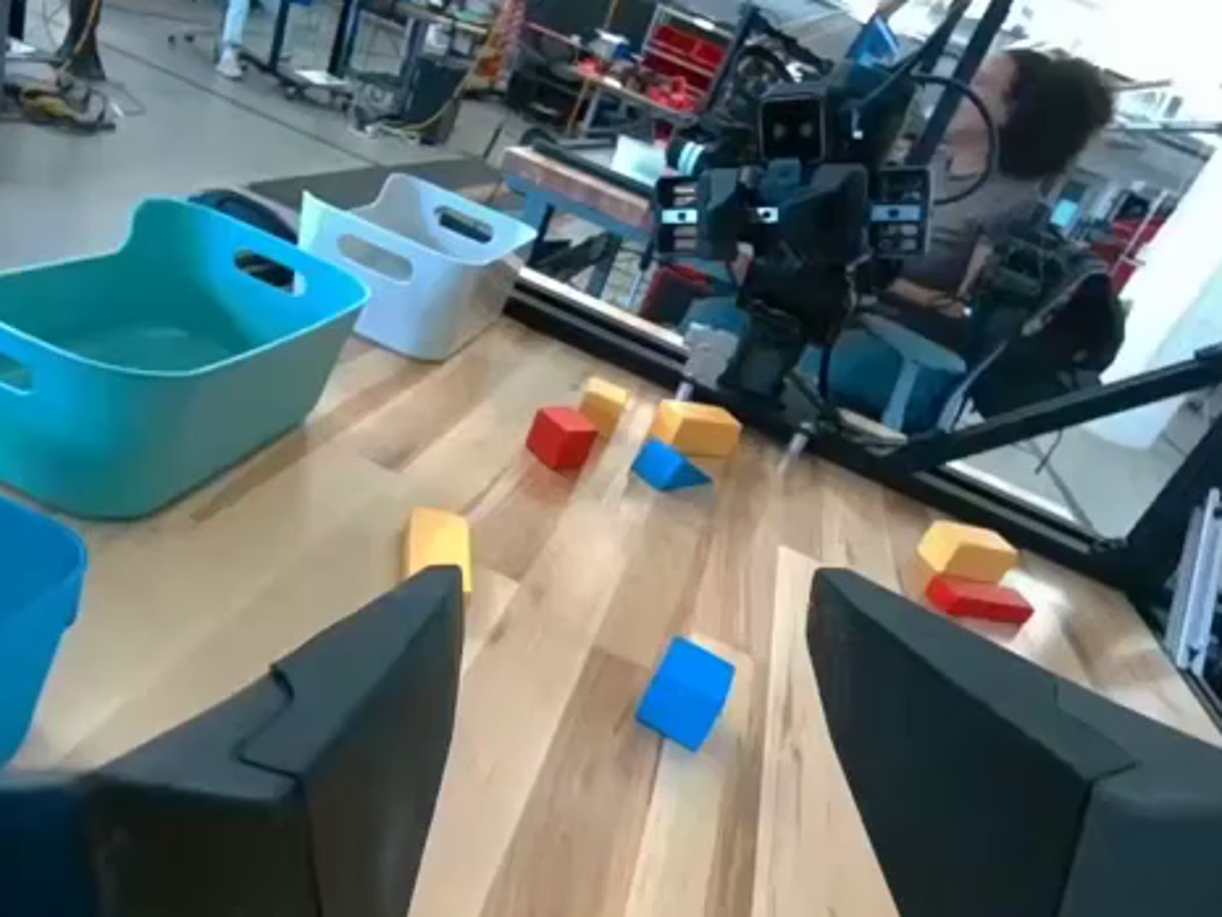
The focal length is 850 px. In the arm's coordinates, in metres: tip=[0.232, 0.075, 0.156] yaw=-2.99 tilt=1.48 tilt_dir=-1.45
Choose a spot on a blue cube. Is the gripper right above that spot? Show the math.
Blue cube: at (681, 705)
Spot straight below the gripper: below the image
Gap right in the image ≈ 0.094 m
Gap up in the image ≈ 0.187 m
Image right, in the arm's axes = (cos(yaw), sin(yaw)) = (cos(-2.99), sin(-2.99)) = (-0.989, -0.151)
Image up, in the arm's axes = (-sin(yaw), cos(yaw)) = (0.151, -0.989)
Move = gap right · image right + gap up · image up = 0.094 · (-0.989, -0.151) + 0.187 · (0.151, -0.989) = (-0.065, -0.199) m
New position = tip + move = (0.232, 0.075) + (-0.065, -0.199) = (0.167, -0.124) m
Distance to move = √((-0.065)² + (-0.199)²) = 0.209 m
Lined up (within 0.02 m)? 0.209 ≥ 0.02, so no
